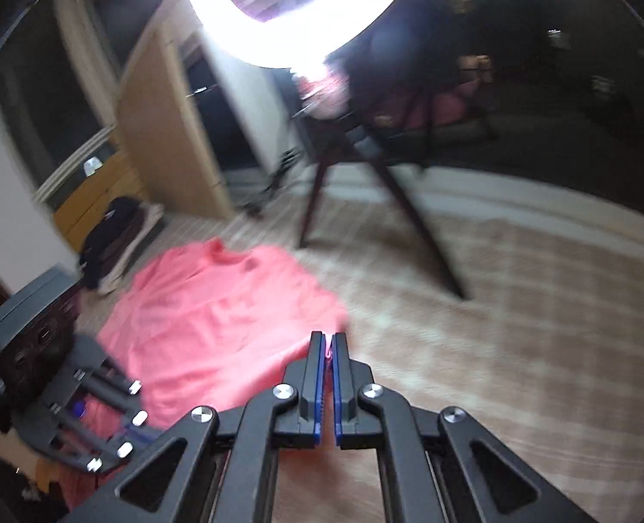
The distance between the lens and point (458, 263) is 23.7 centimeters.
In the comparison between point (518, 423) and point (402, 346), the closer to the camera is point (518, 423).
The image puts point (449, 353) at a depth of 18.2 centimeters.
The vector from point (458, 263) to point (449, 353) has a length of 9.6 centimeters.
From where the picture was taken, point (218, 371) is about 23.2 centimeters away.
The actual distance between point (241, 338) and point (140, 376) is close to 17.0 centimeters.
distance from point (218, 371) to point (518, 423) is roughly 26.6 centimeters
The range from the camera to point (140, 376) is 26.2 centimeters.
